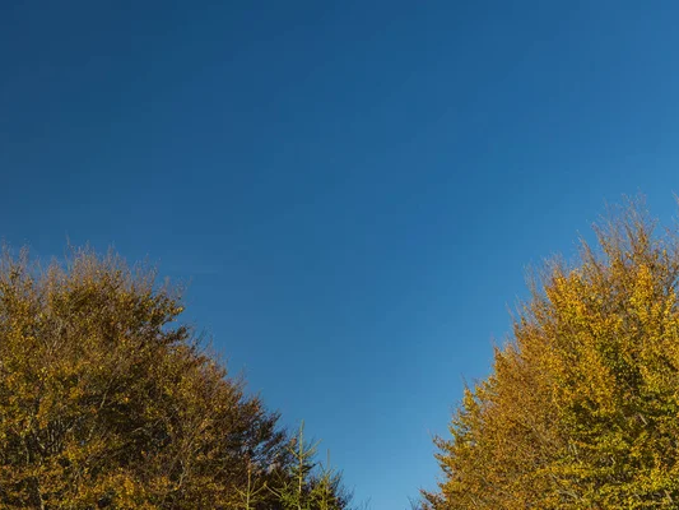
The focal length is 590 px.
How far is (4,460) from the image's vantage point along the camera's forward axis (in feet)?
75.5

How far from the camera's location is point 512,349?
125ft

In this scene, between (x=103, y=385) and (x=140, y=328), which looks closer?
(x=103, y=385)

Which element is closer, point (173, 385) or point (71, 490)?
point (71, 490)

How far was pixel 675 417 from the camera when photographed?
19885mm

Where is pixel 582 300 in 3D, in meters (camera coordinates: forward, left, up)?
(26.47, -10.98, -2.04)

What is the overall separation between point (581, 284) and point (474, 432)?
14064 millimetres

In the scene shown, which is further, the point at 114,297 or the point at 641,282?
the point at 114,297

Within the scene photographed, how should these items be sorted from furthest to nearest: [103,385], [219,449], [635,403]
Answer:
[219,449], [103,385], [635,403]

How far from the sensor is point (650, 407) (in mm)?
20799

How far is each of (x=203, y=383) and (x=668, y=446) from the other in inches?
890

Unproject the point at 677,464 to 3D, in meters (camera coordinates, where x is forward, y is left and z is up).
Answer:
(18.93, -10.92, -6.78)

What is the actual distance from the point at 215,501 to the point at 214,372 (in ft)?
38.7

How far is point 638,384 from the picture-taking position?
73.4 feet

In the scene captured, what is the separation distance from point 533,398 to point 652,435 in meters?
8.30

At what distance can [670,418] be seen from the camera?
1994 cm

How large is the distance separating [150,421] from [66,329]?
5.87 meters

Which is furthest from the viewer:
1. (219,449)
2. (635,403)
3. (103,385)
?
(219,449)

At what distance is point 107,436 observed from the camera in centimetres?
2465

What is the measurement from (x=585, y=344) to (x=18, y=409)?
22.0 m

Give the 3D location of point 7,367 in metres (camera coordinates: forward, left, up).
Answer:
(22.96, 12.77, -4.33)

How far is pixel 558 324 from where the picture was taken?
2716 cm

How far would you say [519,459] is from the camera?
27.7m
